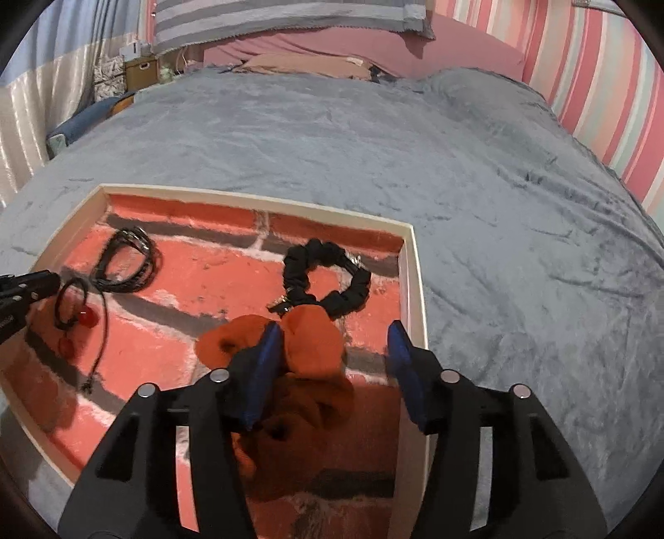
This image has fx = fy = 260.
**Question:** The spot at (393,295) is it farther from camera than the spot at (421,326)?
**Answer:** Yep.

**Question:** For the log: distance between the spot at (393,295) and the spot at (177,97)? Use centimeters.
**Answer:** 86.3 cm.

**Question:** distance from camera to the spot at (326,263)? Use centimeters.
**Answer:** 19.4 cm.

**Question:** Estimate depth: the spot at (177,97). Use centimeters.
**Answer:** 57.6 cm.

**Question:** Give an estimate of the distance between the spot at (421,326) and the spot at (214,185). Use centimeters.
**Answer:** 24.7 cm.

